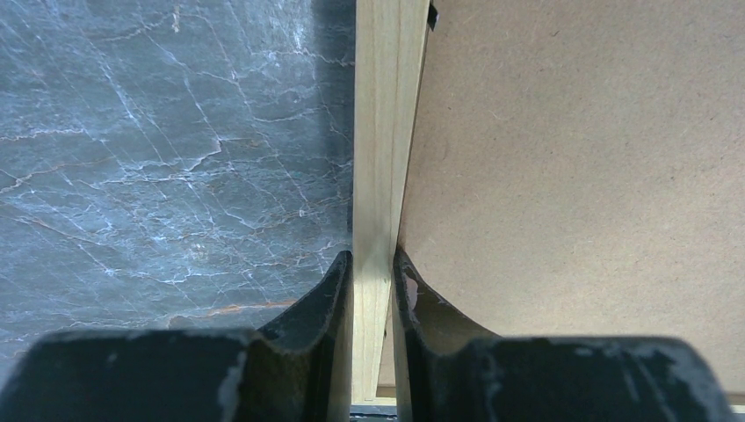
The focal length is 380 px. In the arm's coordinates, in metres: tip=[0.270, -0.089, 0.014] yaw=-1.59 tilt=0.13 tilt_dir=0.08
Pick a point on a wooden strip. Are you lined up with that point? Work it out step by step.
Wooden strip: at (392, 19)
Going straight down, the gripper lands at: (373, 259)
Gap right in the picture ≈ 0.005 m
Gap up in the picture ≈ 0.090 m
Picture right, in the arm's axes = (cos(yaw), sin(yaw)) = (cos(-1.59), sin(-1.59)) = (-0.019, -1.000)
Picture up, in the arm's axes = (-sin(yaw), cos(yaw)) = (1.000, -0.019)
Move = gap right × picture right + gap up × picture up = 0.005 × (-0.019, -1.000) + 0.090 × (1.000, -0.019) = (0.090, -0.007) m
Target = tip + move = (0.270, -0.089) + (0.090, -0.007) = (0.360, -0.096) m
Distance to move = √(0.090² + (-0.007)²) = 0.090 m
Lined up (within 0.02 m)? 0.090 ≥ 0.02, so no
